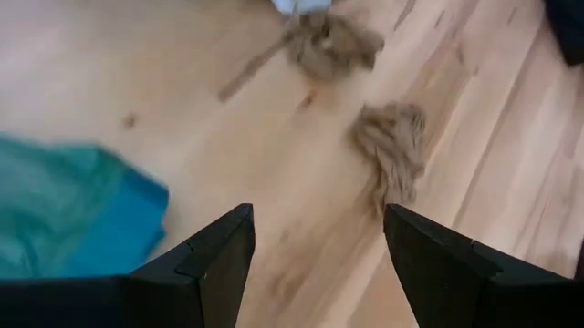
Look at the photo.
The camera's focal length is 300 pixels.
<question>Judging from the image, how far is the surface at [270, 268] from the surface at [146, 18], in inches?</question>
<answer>8.8 inches.</answer>
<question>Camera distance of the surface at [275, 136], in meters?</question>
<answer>0.244 meters.</answer>
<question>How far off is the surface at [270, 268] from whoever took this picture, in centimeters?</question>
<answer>21.2 centimeters.</answer>
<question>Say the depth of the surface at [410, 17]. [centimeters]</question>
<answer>33.4 centimeters.</answer>
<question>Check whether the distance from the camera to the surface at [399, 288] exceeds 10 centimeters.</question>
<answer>Yep.</answer>
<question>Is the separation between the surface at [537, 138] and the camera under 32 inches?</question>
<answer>Yep.</answer>
